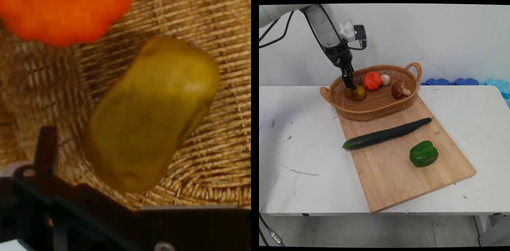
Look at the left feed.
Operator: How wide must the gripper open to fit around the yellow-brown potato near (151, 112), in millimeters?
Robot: 47
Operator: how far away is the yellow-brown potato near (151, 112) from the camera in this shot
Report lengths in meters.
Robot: 0.234
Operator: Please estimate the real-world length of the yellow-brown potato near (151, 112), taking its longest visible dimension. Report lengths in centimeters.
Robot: 9.0
